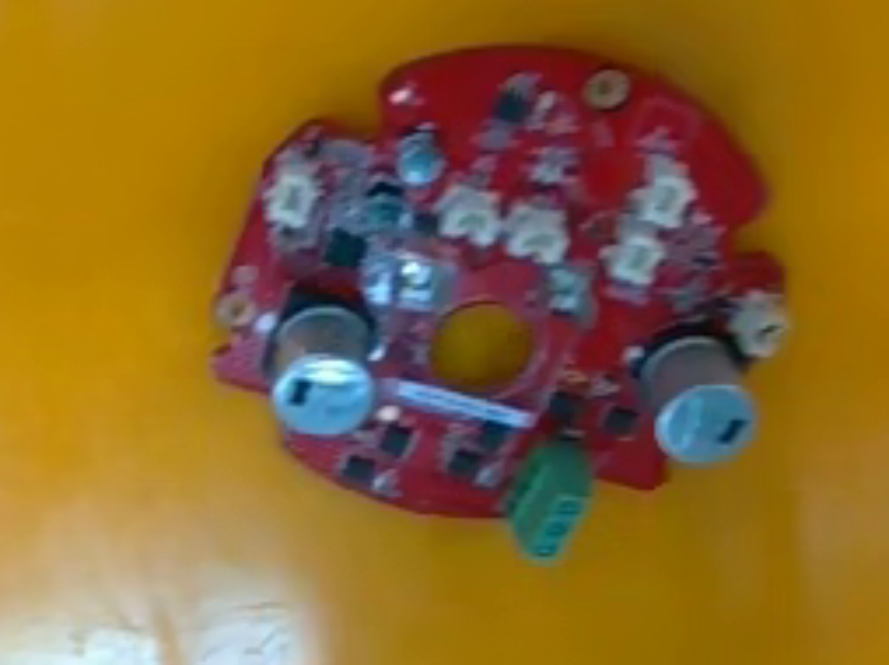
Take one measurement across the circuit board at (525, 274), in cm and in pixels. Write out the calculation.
Actual span ≈ 8.4 cm
Edges: (226, 326), (733, 238)
Span in the image = √((733 - 226)² + (326 - 238)²) = 515 px
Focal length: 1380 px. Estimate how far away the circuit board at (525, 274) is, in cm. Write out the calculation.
Distance from the camera = focal length × actual span / span in the image = 1380 × 8.4 / 515 = 22.5 cm
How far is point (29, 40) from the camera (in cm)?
21.2
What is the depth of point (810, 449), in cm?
25.8
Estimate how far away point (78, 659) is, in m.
0.265
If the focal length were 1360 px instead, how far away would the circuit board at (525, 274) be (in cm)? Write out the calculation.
Distance from the camera = focal length × actual span / span in the image = 1360 × 8.4 / 515 = 22.2 cm
